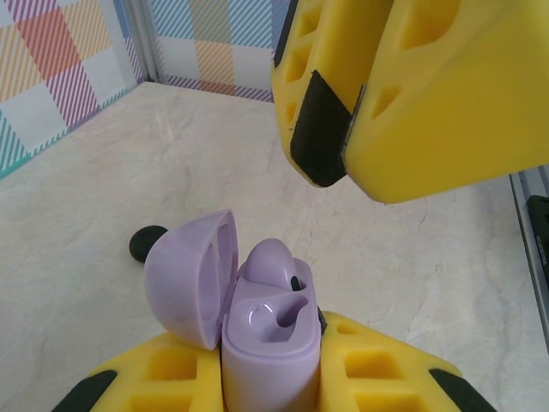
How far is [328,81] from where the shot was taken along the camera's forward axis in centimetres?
8.1

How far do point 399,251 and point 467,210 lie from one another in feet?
0.425

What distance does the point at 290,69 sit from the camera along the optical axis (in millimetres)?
93

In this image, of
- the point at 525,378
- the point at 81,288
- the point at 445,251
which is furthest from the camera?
the point at 445,251

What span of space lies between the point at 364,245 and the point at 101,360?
11.76 inches

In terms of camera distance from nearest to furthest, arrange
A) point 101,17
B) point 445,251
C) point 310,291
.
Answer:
point 310,291 < point 445,251 < point 101,17

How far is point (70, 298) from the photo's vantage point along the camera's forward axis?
0.352 meters

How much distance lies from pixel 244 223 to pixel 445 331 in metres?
0.248

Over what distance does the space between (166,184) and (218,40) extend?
38.6 centimetres

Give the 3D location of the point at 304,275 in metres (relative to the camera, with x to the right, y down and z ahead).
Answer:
(0.009, 0.018, 0.087)

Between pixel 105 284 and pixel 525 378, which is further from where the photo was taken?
pixel 105 284

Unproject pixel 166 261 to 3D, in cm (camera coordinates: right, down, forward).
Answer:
(-2.0, 1.1, 6.5)

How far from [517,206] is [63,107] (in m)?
0.747

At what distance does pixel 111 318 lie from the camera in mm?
336

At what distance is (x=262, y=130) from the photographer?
587 millimetres

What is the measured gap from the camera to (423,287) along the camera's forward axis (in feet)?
1.175

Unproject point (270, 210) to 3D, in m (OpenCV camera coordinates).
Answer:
(0.001, 0.005, 0.445)

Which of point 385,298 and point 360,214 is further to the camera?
point 360,214

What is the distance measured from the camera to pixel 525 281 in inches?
14.23

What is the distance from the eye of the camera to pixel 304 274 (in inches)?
3.44

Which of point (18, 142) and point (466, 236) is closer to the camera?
point (466, 236)

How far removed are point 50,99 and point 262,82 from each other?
0.402 m

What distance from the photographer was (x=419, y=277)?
1.205 feet
